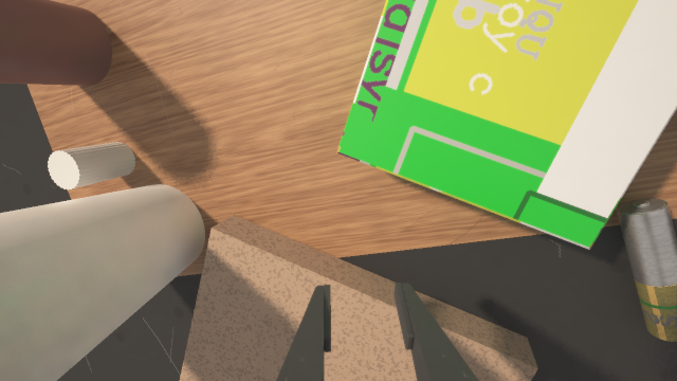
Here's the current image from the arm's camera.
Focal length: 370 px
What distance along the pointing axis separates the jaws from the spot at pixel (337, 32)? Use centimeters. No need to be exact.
7 centimeters
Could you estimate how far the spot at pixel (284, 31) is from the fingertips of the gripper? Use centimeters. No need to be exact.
11 centimeters
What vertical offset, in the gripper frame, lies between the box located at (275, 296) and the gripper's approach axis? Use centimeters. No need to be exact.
4 centimeters down
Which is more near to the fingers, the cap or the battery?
the battery
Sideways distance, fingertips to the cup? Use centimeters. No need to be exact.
9 centimeters to the left
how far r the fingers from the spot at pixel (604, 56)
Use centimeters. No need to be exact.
10 centimeters
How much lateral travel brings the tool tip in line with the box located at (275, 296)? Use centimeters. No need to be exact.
3 centimeters to the left
